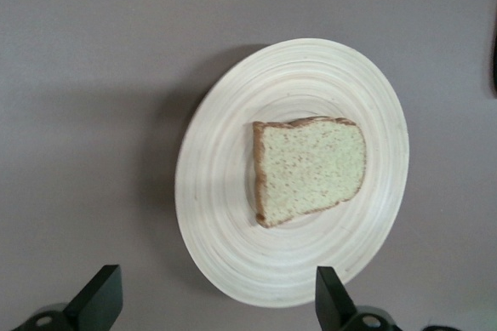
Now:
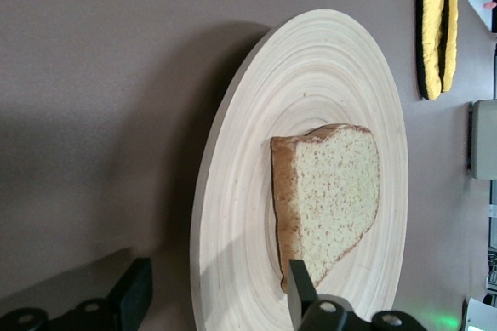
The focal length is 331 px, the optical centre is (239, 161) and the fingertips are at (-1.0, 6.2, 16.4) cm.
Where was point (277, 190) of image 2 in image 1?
[255, 155]
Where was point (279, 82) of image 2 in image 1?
[261, 85]
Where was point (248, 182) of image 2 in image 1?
[229, 147]
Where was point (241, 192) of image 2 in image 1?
[222, 151]
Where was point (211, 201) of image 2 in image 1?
[189, 152]
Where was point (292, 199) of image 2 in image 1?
[260, 162]
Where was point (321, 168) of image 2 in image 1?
[291, 146]
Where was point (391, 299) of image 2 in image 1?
[367, 260]
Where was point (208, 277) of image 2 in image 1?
[186, 190]
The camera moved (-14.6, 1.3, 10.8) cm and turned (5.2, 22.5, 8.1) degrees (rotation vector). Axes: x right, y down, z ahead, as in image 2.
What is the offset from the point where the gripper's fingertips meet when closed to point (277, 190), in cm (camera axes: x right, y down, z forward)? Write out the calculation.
Same point in image 1: (255, 155)
Lens distortion: small
Without the rotation = (255, 155) rotated by (-5.2, -22.5, -8.1) degrees = (122, 193)
Shift in x = 122 - 277 = -155 px
Pixels from centre = 122 - 239 = -117 px
Depth = (focal length * move right - pixels from centre * move ahead) / shift = (331 * (-14.6) - (-117) * 10.8) / (-155) = (-4832.6 - (-1263.6)) / (-155) = -3569 / (-155) = 23.0 cm
Right of the camera = (x - centre x) * depth / focal length = (277 - 239) * 23.0 / 331 = 2.6 cm
Down from the camera = (y - centre y) * depth / focal length = (190 - 161) * 23.0 / 331 = 2.0 cm
From the fingertips = (right, down, depth) - fingertips = (2.6, 2.0, 23.0) - (-1.0, 6.2, 16.4) = (3.6, -4.2, 6.6) cm
Between the fingers? no
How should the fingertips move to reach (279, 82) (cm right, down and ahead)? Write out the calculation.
Same point in image 1: (261, 85)
Lens distortion: small
Without the rotation = (261, 85) rotated by (-5.2, -22.5, -8.1) degrees = (119, 120)
Shift in x = 119 - 279 = -160 px
Pixels from centre = 119 - 239 = -120 px
Depth = (focal length * move right - pixels from centre * move ahead) / shift = (331 * (-14.6) - (-120) * 10.8) / (-160) = (-4832.6 - (-1296)) / (-160) = -3536.6 / (-160) = 22.1 cm
Right of the camera = (x - centre x) * depth / focal length = (279 - 239) * 22.1 / 331 = 2.7 cm
Down from the camera = (y - centre y) * depth / focal length = (82 - 161) * 22.1 / 331 = -5.3 cm
From the fingertips = (right, down, depth) - fingertips = (2.7, -5.3, 22.1) - (-1.0, 6.2, 16.4) = (3.7, -11.5, 5.7) cm
Between the fingers? no
